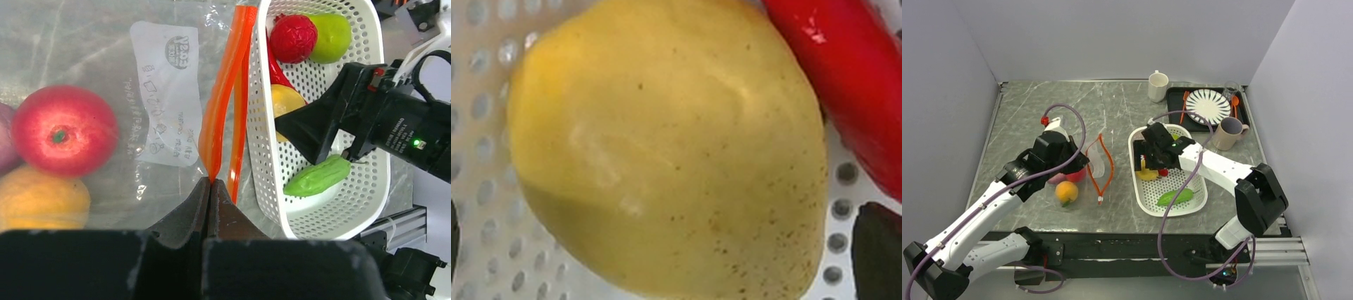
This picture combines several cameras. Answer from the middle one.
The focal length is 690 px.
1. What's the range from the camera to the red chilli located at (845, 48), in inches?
about 6.6 in
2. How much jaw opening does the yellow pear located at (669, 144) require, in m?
about 0.076 m
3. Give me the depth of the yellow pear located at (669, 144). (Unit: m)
about 0.139 m
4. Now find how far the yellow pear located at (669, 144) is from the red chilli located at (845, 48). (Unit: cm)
about 5.6 cm
